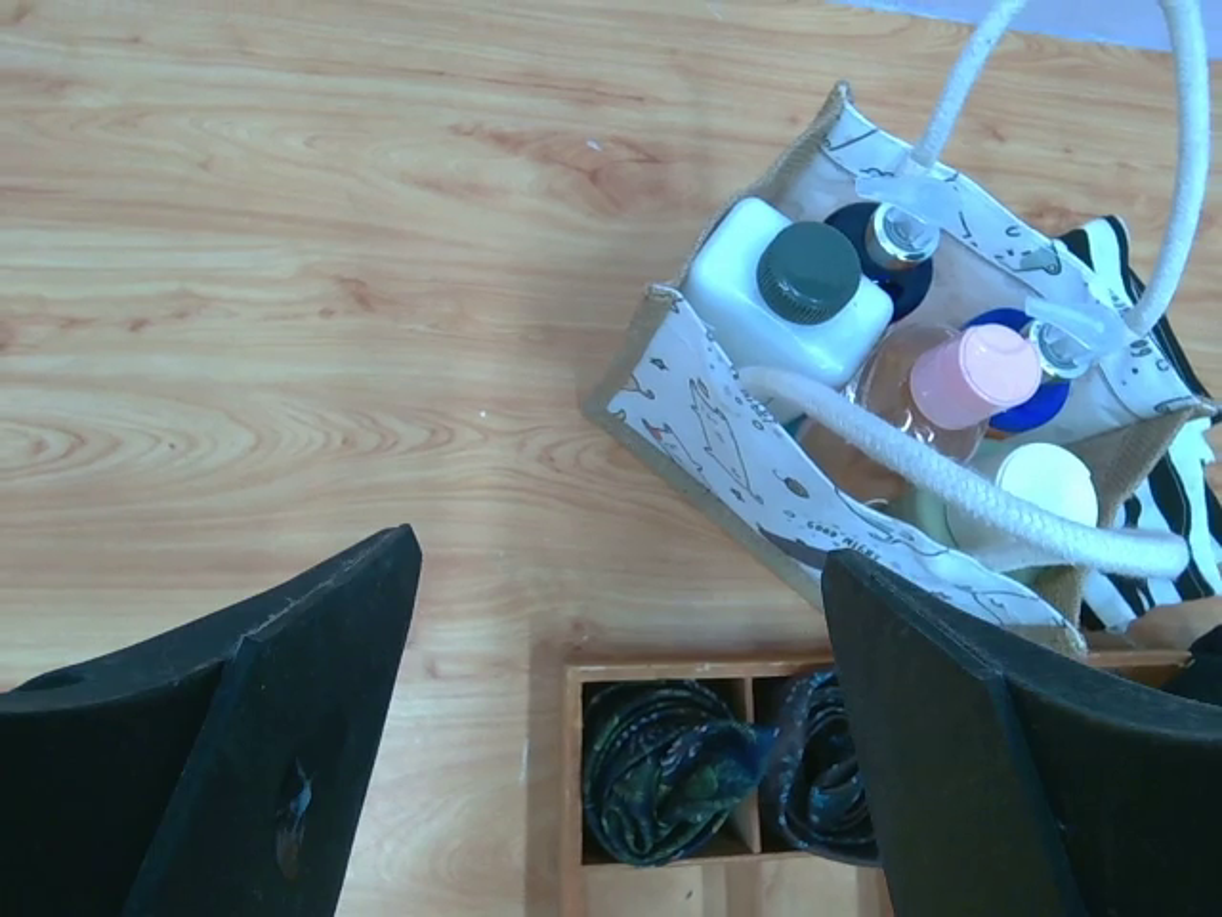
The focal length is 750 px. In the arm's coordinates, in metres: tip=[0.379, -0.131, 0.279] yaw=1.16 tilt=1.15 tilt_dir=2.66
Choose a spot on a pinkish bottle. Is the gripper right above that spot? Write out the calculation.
Pinkish bottle: at (970, 375)
Going straight down, the gripper lands at: (541, 628)
Error right in the image ≈ 0.121 m
Error up in the image ≈ 0.073 m
Image right, in the arm's axes = (cos(yaw), sin(yaw)) = (cos(1.16), sin(1.16)) = (0.399, 0.917)
Image up, in the arm's axes = (-sin(yaw), cos(yaw)) = (-0.917, 0.399)
Move = error right × image right + error up × image up = 0.121 × (0.399, 0.917) + 0.073 × (-0.917, 0.399) = (-0.019, 0.140) m
Goal = tip + move = (0.379, -0.131) + (-0.019, 0.140) = (0.360, 0.009) m
Length of the move = √((-0.019)² + 0.140²) = 0.141 m
Lined up (within 0.02 m)? 0.141 ≥ 0.02, so no
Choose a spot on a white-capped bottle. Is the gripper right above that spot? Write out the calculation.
White-capped bottle: at (1047, 488)
Going straight down, the gripper lands at: (541, 628)
Error right in the image ≈ 0.182 m
Error up in the image ≈ 0.051 m
Image right, in the arm's axes = (cos(yaw), sin(yaw)) = (cos(1.16), sin(1.16)) = (0.399, 0.917)
Image up, in the arm's axes = (-sin(yaw), cos(yaw)) = (-0.917, 0.399)
Move = error right × image right + error up × image up = 0.182 × (0.399, 0.917) + 0.051 × (-0.917, 0.399) = (0.026, 0.187) m
Goal = tip + move = (0.379, -0.131) + (0.026, 0.187) = (0.405, 0.056) m
Length of the move = √(0.026² + 0.187²) = 0.189 m
Lined up (within 0.02 m)? 0.189 ≥ 0.02, so no
